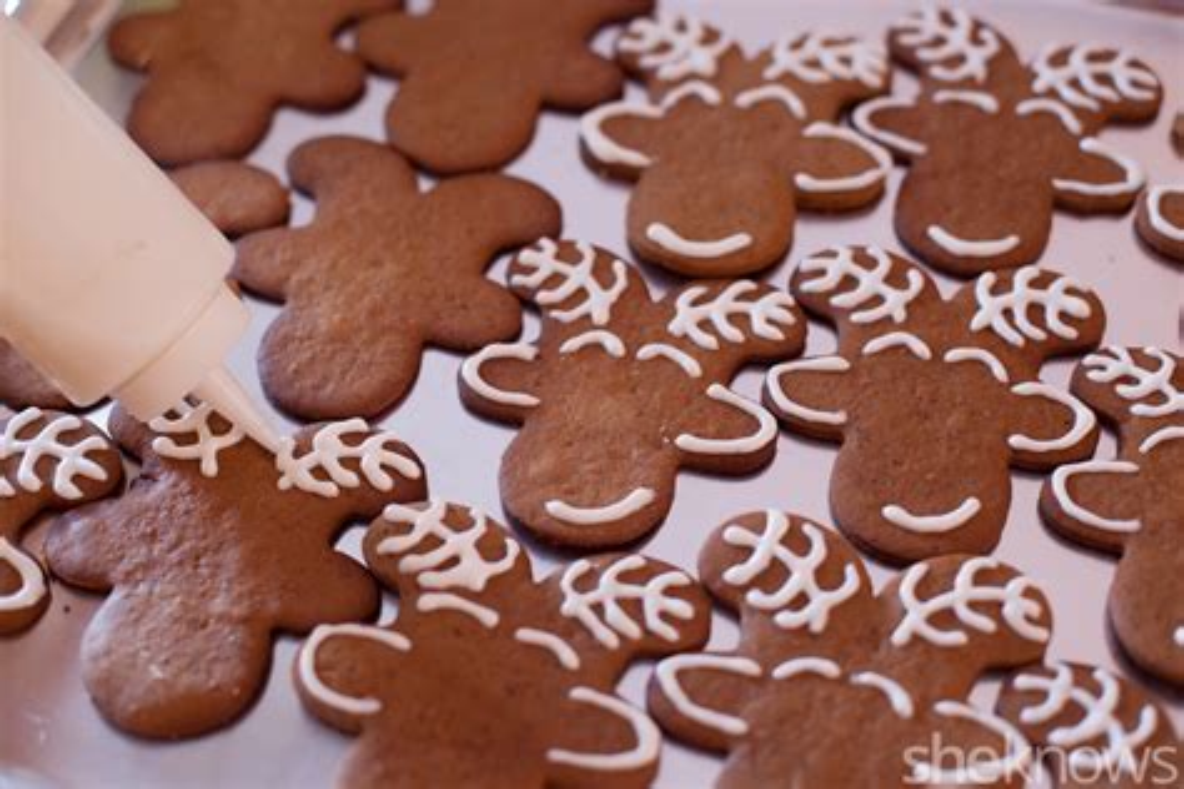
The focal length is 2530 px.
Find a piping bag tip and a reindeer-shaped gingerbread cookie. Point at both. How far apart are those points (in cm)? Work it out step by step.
Piping bag tip: at (238, 408), depth ~ 59.4 cm
Reindeer-shaped gingerbread cookie: at (221, 560), depth ~ 58.0 cm
Gap across the image ~ 3.5 cm
Depth gap = 59.4 - 58.0 = 1.4 cm
Distance = sqrt(gap across the image**2 + depth gap**2) = sqrt(3.5**2 + 1.4**2) = 3.8 cm
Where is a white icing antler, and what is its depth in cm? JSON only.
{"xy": [965, 610], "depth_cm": 56.5}
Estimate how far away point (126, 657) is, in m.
0.564
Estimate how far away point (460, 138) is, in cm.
68.0
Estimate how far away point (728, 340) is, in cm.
62.3
